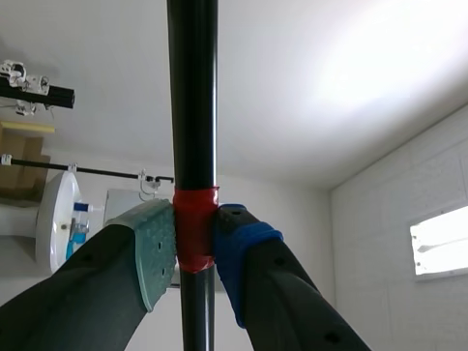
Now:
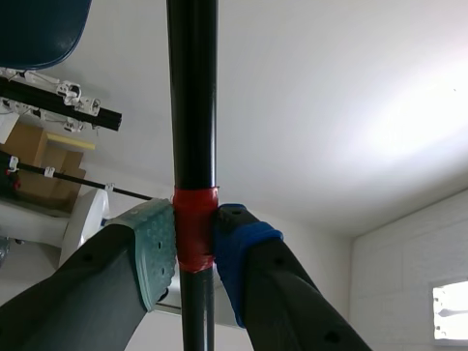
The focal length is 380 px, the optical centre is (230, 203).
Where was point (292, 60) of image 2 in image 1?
[241, 9]
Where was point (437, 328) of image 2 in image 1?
[417, 264]
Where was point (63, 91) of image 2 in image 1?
[5, 71]
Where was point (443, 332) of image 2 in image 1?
[423, 267]
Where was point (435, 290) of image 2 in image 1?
[412, 228]
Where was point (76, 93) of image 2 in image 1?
[21, 72]
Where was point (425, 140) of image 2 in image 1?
[387, 79]
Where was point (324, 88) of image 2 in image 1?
[278, 36]
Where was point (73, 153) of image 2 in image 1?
[32, 139]
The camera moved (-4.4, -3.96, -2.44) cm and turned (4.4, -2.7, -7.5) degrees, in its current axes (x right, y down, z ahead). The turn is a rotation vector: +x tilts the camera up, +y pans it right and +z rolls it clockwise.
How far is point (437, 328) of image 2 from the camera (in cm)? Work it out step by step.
Same point in image 1: (417, 264)
Lens distortion: small
With the camera's turn undone = (417, 264) rotated by (-4.4, 2.7, 7.5) degrees = (431, 323)
Disparity in x = 431 - 437 = -6 px, too small to triangulate
Depth by eye ≈ 193.9 cm
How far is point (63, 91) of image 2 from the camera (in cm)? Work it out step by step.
Same point in image 1: (5, 71)
Lens distortion: small
With the camera's turn undone = (5, 71) rotated by (-4.4, 2.7, 7.5) degrees = (50, 80)
Disparity in x = 50 - 63 = -13 px
Pixels from centre = 50 - 230 = -180 px
Depth = (focal length × move right - pixels from centre × move ahead) / disparity = (380 × (-4.4) - (-180) × (-2.44)) / (-13) = (-1672 - 439.2) / (-13) = -2111.2 / (-13) = 162.4 cm
